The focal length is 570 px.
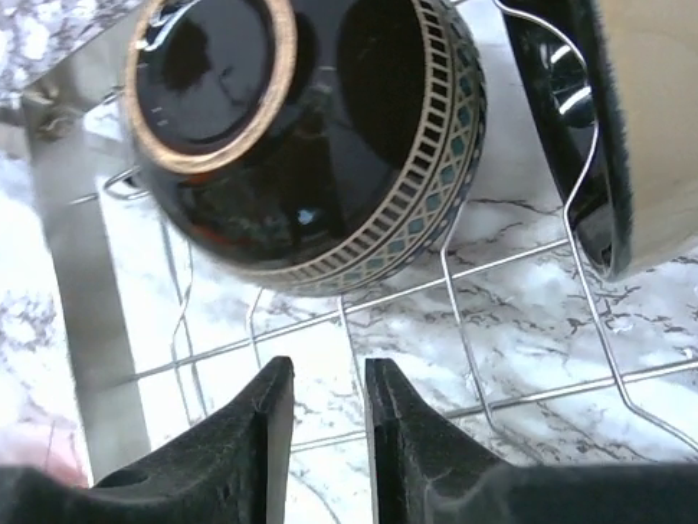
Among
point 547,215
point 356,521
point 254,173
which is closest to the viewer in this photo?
point 254,173

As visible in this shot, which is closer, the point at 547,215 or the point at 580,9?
the point at 580,9

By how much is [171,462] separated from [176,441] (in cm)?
1.1

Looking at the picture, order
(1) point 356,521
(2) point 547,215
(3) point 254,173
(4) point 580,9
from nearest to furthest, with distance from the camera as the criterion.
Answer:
(4) point 580,9 → (3) point 254,173 → (2) point 547,215 → (1) point 356,521

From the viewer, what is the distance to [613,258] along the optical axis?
0.347ft

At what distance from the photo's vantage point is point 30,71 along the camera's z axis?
35.0 centimetres

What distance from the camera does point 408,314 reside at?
0.229 meters

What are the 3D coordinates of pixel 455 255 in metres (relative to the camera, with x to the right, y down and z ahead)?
(0.042, -0.002, 0.222)

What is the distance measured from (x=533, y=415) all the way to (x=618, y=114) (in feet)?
0.489

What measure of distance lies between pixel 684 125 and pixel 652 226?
0.020 meters

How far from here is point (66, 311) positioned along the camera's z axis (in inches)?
8.39

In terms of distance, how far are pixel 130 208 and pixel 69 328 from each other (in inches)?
4.21

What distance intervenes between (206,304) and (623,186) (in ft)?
0.728

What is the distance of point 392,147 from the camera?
0.143m

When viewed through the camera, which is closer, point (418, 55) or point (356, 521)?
point (418, 55)

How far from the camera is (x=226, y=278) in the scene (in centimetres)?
27.2

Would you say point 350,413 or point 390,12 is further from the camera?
point 350,413

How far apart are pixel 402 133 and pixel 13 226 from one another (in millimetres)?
301

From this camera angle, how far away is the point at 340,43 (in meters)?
0.135

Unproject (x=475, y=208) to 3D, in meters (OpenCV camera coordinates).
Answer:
(0.049, -0.021, 0.220)

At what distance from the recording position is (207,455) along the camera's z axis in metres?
0.082

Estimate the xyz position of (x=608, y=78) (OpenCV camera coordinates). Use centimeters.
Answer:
(3.5, -2.5, 7.8)

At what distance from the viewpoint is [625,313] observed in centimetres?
19.3
